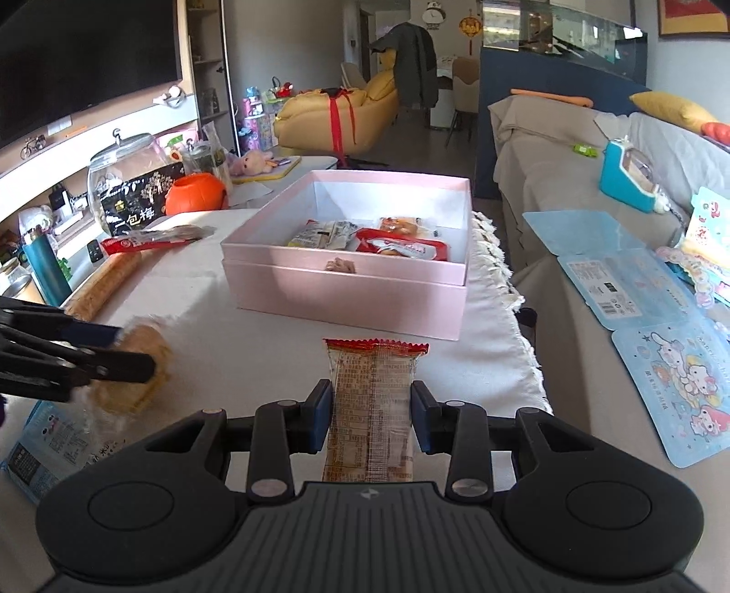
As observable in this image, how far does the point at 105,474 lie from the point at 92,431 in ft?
0.741

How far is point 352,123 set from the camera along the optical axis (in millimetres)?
1676

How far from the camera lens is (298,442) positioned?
91 mm

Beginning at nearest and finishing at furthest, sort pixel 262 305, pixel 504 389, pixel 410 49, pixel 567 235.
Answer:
pixel 504 389, pixel 262 305, pixel 567 235, pixel 410 49

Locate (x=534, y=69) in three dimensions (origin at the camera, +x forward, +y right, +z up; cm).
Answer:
(127.5, 83.7, 122.6)

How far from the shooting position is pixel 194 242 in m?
0.417

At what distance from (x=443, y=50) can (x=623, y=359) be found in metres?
5.504

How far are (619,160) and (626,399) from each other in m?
0.715

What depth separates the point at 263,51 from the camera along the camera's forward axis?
8.989 ft

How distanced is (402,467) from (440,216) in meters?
0.341

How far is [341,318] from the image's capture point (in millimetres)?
272

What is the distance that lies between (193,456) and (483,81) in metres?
1.945

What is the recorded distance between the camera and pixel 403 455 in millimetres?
115

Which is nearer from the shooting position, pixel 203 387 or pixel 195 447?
pixel 195 447

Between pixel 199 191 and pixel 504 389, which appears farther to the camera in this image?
pixel 199 191

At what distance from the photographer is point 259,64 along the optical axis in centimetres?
276.2

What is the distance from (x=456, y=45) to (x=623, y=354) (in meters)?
5.472

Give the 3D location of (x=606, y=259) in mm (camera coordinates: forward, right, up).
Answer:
(504, 423, 89)

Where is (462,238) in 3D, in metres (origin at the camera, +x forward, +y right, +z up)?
(0.379, 0.105, 0.081)

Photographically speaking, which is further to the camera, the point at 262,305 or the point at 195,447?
the point at 262,305

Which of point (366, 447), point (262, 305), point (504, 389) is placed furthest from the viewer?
point (262, 305)

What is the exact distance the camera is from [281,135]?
66.63 inches

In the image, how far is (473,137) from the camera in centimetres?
298.5
